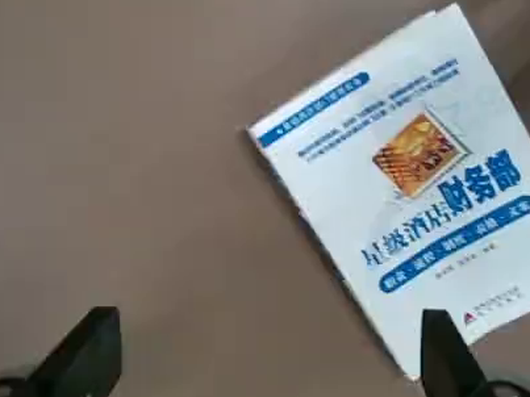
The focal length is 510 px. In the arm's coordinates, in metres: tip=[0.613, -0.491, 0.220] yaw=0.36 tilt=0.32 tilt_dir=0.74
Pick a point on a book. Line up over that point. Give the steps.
Book: at (410, 166)
Going straight down, the gripper lands at: (205, 217)
Gap right in the image ~ 0.146 m
Gap up in the image ~ 0.037 m
Image right, in the arm's axes = (cos(yaw), sin(yaw)) = (cos(0.36), sin(0.36)) = (0.936, 0.352)
Image up, in the arm's axes = (-sin(yaw), cos(yaw)) = (-0.352, 0.936)
Move = gap right * image right + gap up * image up = 0.146 * (0.936, 0.352) + 0.037 * (-0.352, 0.936) = (0.124, 0.086) m
Goal = tip + move = (0.613, -0.491) + (0.124, 0.086) = (0.737, -0.405) m
Length of the move = sqrt(0.124**2 + 0.086**2) = 0.151 m
Lined up before moving (within 0.02 m)? 0.151 >= 0.02, so no
